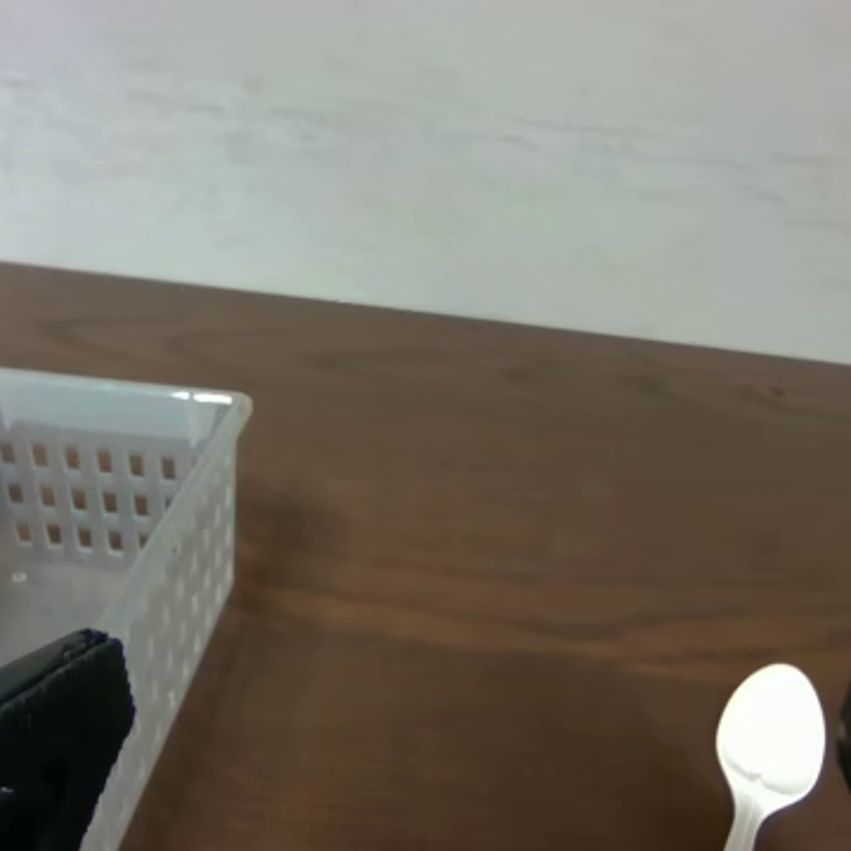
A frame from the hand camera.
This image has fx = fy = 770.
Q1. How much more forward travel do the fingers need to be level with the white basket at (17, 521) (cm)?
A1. around 21.1 cm

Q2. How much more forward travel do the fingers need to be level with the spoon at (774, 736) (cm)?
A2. around 13.8 cm

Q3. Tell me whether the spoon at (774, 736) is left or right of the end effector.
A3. right

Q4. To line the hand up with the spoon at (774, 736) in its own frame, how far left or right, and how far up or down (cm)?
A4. right by 10.8 cm; down by 15.2 cm

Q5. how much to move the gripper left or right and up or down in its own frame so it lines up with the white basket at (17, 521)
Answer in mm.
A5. left by 203 mm; down by 106 mm

